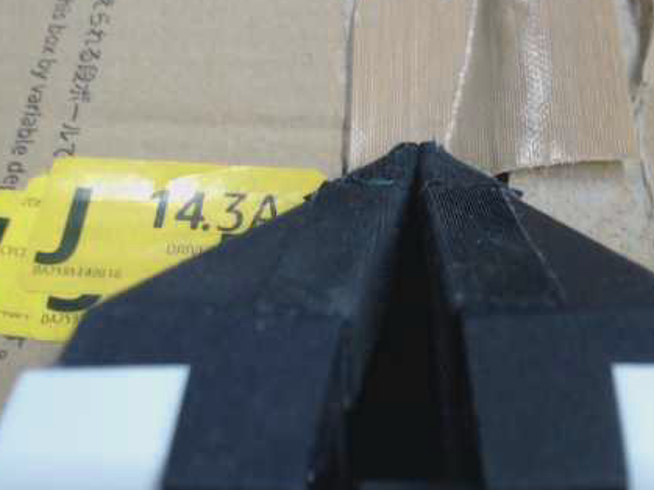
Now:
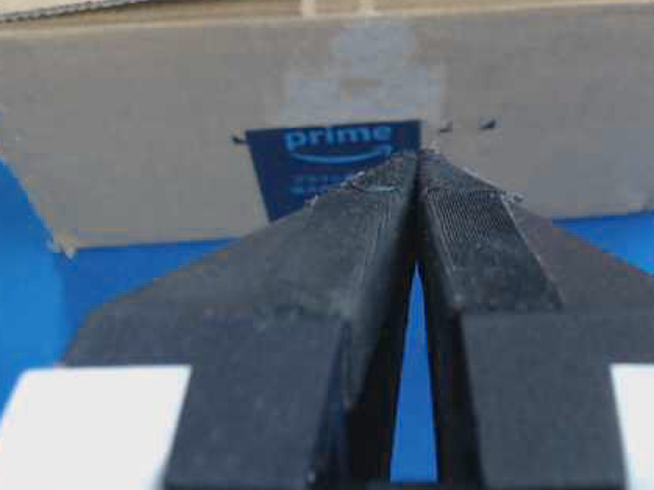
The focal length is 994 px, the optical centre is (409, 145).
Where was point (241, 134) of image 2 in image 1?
out of view
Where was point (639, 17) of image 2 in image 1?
out of view
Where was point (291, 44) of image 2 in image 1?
out of view
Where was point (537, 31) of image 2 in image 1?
out of view
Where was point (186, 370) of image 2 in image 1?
on the gripper
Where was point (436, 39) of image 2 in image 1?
out of view
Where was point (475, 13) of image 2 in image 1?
out of view
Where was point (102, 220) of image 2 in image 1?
out of view
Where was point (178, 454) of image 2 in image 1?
on the gripper
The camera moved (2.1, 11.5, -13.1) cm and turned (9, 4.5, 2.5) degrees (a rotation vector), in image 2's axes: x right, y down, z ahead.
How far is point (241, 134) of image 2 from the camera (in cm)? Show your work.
Match in image 1: out of view, so can't triangulate
Depth ≈ 26.8 cm
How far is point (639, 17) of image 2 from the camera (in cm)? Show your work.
Match in image 1: out of view, so can't triangulate
Depth ≈ 24.7 cm
